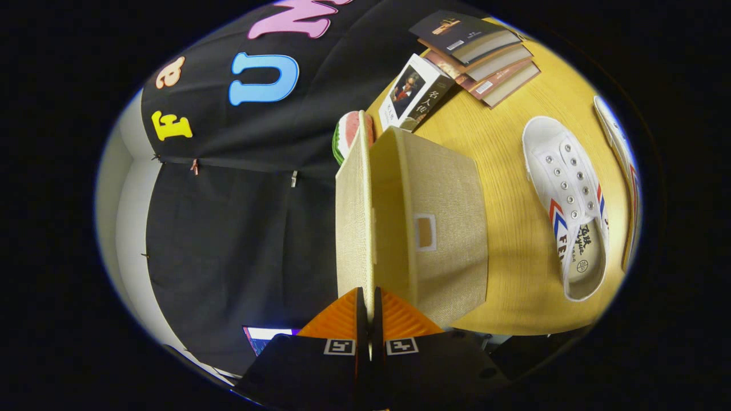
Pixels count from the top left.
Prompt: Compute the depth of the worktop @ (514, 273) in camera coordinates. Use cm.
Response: I'd estimate 21.0cm.

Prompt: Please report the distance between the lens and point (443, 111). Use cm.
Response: It's 33.4cm away.

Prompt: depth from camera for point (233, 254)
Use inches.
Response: I'd estimate 34.5in.

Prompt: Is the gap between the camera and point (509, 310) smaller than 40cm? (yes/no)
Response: Yes

